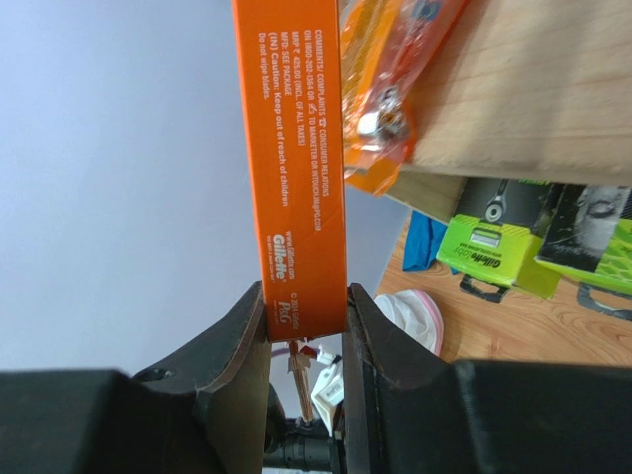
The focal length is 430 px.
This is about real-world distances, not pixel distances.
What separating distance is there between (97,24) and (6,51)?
14.0 cm

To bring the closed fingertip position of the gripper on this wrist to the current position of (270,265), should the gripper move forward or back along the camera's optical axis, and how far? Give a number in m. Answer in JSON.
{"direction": "back", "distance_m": 0.034}

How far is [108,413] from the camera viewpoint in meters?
0.034

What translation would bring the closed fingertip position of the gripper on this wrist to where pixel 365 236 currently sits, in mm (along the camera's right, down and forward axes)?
(111, -19, 786)

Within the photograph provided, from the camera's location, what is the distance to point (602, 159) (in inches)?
5.96

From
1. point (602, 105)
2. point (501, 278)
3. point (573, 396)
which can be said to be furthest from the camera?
point (501, 278)

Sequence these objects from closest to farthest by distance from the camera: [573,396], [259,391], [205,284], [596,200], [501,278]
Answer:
[573,396] < [259,391] < [596,200] < [501,278] < [205,284]

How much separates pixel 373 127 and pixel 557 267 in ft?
0.628

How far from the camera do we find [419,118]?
25.4cm

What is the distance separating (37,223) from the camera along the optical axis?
2.282 feet

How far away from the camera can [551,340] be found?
57.9 cm

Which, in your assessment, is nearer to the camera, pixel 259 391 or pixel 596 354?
pixel 259 391

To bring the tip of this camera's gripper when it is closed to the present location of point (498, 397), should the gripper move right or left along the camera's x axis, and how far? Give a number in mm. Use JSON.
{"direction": "right", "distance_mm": 18}

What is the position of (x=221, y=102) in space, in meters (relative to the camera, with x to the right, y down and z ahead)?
(-0.173, -0.246, 0.768)

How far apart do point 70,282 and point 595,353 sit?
2.657 feet

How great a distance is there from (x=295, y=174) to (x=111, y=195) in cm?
72.0

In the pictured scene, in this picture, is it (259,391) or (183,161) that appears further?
(183,161)

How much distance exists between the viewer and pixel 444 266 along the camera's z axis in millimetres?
788

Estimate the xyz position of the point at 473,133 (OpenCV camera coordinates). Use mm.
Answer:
(78, -51, 212)

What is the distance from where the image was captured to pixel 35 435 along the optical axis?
0.100 feet

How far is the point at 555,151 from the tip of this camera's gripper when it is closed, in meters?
0.113

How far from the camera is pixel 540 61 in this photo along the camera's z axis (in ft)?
0.621

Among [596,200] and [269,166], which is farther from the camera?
[596,200]

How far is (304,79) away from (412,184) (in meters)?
0.329

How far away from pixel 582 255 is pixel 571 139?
7.09 inches

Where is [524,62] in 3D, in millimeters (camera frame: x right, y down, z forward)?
(96, -81, 197)

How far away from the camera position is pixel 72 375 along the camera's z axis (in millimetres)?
33
